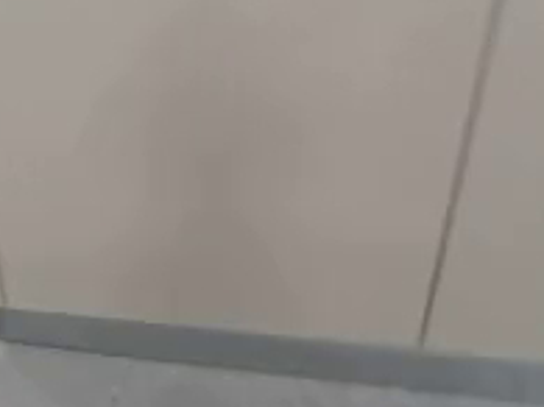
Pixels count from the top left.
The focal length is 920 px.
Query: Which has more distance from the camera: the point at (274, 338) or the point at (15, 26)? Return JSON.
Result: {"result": "point at (274, 338)"}
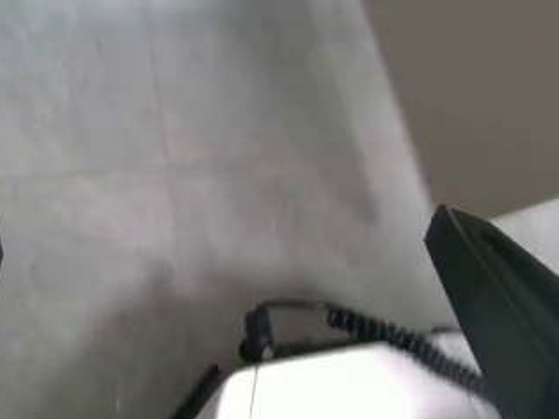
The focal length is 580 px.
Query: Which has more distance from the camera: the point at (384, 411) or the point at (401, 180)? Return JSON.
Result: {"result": "point at (401, 180)"}
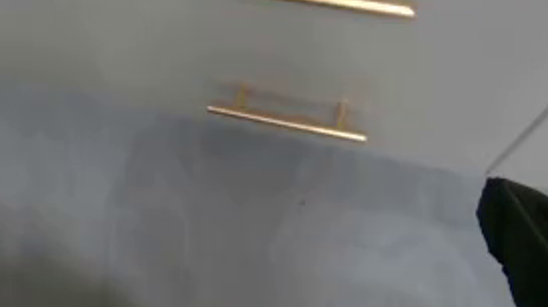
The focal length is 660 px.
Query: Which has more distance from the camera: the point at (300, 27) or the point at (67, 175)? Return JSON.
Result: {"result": "point at (67, 175)"}
